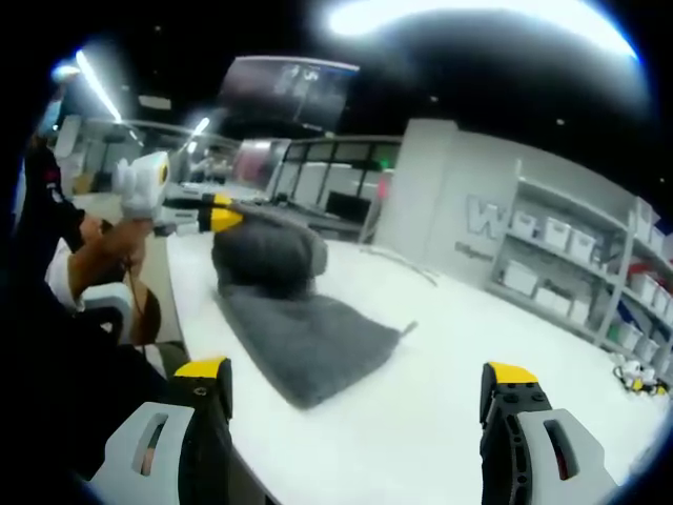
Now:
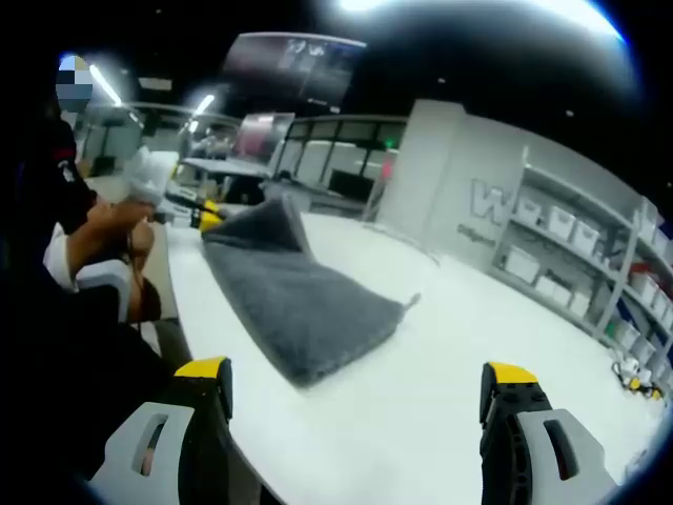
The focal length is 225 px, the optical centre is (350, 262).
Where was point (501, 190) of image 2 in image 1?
[496, 205]
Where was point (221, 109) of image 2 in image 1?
[219, 131]
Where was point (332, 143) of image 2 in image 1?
[329, 164]
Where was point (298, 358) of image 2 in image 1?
[299, 382]
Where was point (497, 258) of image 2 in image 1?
[495, 273]
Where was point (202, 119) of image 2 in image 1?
[200, 140]
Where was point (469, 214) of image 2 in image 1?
[465, 230]
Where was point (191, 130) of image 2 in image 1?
[190, 151]
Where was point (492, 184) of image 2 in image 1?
[487, 199]
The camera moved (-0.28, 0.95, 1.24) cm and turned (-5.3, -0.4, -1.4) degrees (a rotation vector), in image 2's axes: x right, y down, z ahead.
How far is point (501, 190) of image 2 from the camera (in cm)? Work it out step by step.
In image 1: (496, 205)
Lens distortion: too large to triangulate
Depth by eye ≈ 219.4 cm
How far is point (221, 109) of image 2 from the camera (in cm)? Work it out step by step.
In image 1: (219, 131)
Lens distortion: too large to triangulate
Depth by eye ≈ 367.8 cm
